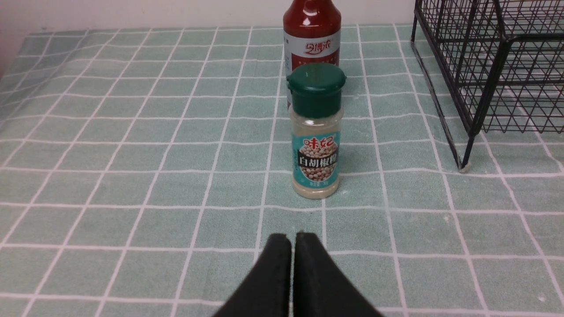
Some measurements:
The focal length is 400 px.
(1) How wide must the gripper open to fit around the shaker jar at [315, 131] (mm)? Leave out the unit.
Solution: 33
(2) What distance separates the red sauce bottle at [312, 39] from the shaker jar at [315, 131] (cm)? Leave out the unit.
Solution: 10.4
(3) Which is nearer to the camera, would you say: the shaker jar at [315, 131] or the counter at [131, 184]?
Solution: shaker jar
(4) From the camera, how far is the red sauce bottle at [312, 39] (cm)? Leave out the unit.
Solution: 33.3
